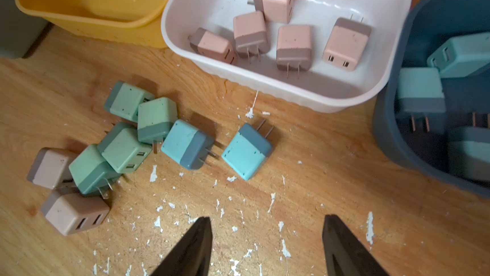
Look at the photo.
[request] Relative to the light blue plug at pixel x=469, y=53, does the gripper go toward or away from it when sliding slightly right in the camera's view?
[reply] toward
[request] Would the centre of the photo get closer to the dusty pink plug at pixel x=347, y=41 if the dusty pink plug at pixel x=347, y=41 were nudged slightly leftward?
[reply] yes
[request] If I put my fingers on the left side of the dusty pink plug at pixel x=347, y=41, from the camera's view, are they between the dusty pink plug at pixel x=347, y=41 and the light blue plug at pixel x=469, y=53?
[reply] no
